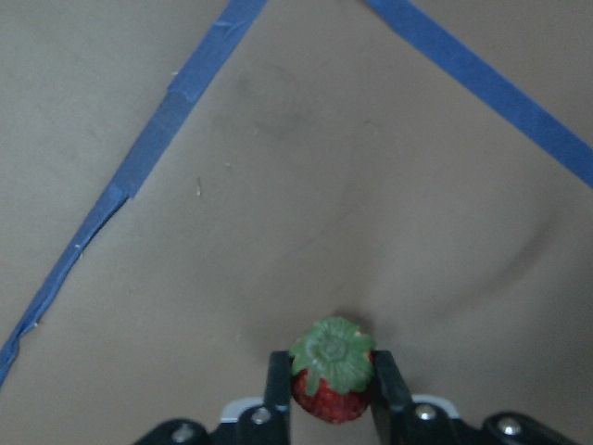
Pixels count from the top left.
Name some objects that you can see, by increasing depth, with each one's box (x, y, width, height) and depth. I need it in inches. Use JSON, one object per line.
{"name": "blue tape", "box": [367, 0, 226, 187], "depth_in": 5.5}
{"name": "blue tape", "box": [0, 0, 267, 386], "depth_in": 5.7}

